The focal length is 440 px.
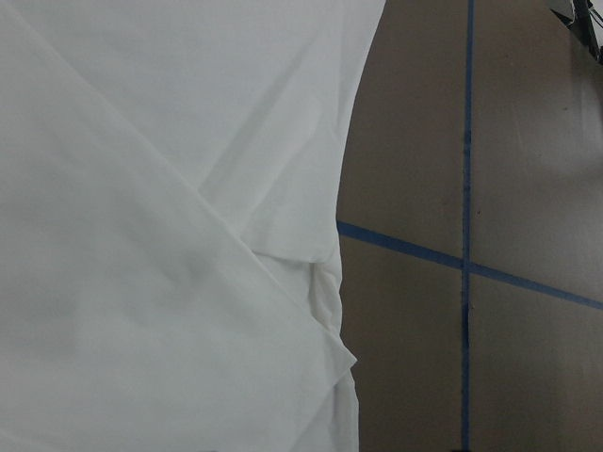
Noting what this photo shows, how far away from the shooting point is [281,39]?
11.86 inches

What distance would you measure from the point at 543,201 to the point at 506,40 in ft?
0.652

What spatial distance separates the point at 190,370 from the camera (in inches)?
9.22

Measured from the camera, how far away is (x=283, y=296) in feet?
0.900

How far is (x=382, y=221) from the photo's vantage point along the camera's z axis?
0.348 meters

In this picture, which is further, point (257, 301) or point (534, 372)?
point (534, 372)

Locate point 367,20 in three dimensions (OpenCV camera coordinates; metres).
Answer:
(0.053, -0.167, 0.350)

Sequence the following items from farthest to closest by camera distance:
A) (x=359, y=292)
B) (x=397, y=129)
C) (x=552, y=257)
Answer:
(x=552, y=257)
(x=397, y=129)
(x=359, y=292)

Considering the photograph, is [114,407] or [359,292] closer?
[114,407]

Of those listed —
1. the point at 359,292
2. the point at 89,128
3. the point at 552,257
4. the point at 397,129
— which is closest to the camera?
the point at 89,128

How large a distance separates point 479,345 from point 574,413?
0.219 m

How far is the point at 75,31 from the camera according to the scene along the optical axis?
222mm

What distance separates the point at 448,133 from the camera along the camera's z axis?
421mm

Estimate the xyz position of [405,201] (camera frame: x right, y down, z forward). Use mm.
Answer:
(87, -22, 369)

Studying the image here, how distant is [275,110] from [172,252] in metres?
0.117

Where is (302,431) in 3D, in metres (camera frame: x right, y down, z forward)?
(0.001, 0.127, 0.274)

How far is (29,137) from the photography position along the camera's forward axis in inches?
7.99

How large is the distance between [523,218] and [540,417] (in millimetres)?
213

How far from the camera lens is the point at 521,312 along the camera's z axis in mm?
464

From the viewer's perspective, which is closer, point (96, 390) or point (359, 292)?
point (96, 390)

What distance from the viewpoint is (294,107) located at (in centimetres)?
29.7

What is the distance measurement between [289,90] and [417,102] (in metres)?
0.153
